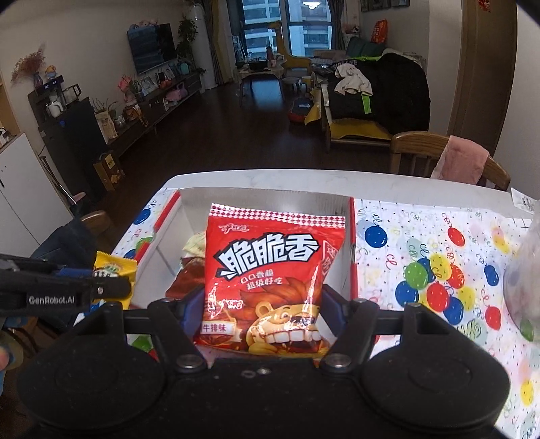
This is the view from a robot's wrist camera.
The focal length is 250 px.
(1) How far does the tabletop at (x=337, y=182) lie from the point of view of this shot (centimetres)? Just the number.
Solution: 54
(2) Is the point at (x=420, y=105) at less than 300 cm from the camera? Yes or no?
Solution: yes
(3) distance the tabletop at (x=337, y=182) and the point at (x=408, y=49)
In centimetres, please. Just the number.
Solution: 215
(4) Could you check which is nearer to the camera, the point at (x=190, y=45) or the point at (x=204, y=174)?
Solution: point at (x=204, y=174)
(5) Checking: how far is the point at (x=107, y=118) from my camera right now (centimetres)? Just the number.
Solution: 199
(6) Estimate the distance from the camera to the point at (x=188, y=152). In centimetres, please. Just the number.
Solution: 228
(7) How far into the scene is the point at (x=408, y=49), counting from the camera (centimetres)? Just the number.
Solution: 155
